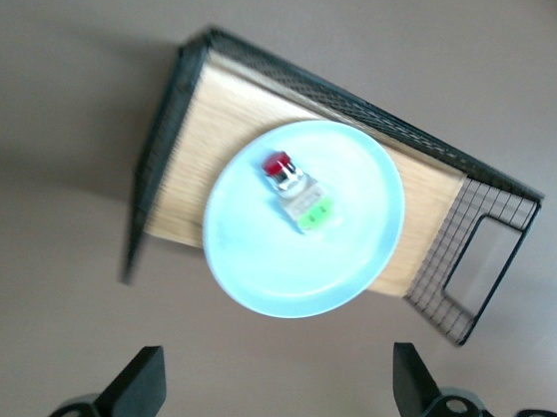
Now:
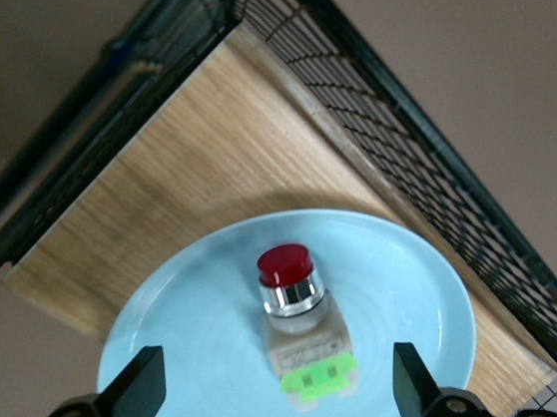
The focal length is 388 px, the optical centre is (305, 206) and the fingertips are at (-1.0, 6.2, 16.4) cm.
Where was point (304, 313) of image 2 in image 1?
[295, 184]
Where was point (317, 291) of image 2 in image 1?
[297, 170]
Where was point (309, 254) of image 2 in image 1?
[286, 152]
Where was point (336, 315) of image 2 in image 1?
[313, 179]
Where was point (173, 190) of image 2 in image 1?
[204, 148]
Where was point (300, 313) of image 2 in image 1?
[294, 184]
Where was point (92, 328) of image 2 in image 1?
[191, 240]
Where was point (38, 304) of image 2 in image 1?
[161, 236]
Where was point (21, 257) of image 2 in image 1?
[146, 213]
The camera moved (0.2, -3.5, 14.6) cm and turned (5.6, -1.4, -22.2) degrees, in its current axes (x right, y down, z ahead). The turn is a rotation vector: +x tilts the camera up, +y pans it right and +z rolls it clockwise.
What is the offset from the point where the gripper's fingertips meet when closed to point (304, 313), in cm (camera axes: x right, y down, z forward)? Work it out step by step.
In image 1: (295, 184)
Lens distortion: small
With the camera's turn undone = (295, 184) rotated by (-5.6, 1.4, 22.2) degrees = (306, 221)
Parallax in y = 221 - 313 = -92 px
Pixels from centre = 221 - 206 = 15 px
Depth = (focal length × move down - pixels from centre × move ahead) / parallax = (388 × (-3.5) - 15 × 14.6) / (-92) = (-1358 - 219) / (-92) = -1577 / (-92) = 17.1 cm
Right of the camera = (x - centre x) × depth / focal length = (304 - 305) × 17.1 / 388 = 0.0 cm
Down from the camera = (y - centre y) × depth / focal length = (313 - 206) × 17.1 / 388 = 4.7 cm
Offset = (right, down, depth) - fingertips = (0.0, 4.7, 17.1) - (-1.0, 6.2, 16.4) = (1.0, -1.5, 0.7) cm
Is that point where the fingertips would close? maybe
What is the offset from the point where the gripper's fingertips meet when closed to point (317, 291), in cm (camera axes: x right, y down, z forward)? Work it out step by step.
In image 1: (297, 170)
Lens distortion: small
With the camera's turn undone = (297, 170) rotated by (-5.6, 1.4, 22.2) degrees = (313, 209)
Parallax in y = 209 - 291 = -82 px
Pixels from centre = 209 - 206 = 3 px
Depth = (focal length × move down - pixels from centre × move ahead) / parallax = (388 × (-3.5) - 3 × 14.6) / (-82) = (-1358 - 43.8) / (-82) = -1401.8 / (-82) = 17.1 cm
Right of the camera = (x - centre x) × depth / focal length = (317 - 305) × 17.1 / 388 = 0.5 cm
Down from the camera = (y - centre y) × depth / focal length = (291 - 206) × 17.1 / 388 = 3.7 cm
Offset = (right, down, depth) - fingertips = (0.5, 3.7, 17.1) - (-1.0, 6.2, 16.4) = (1.5, -2.5, 0.7) cm
Is that point where the fingertips would close? no
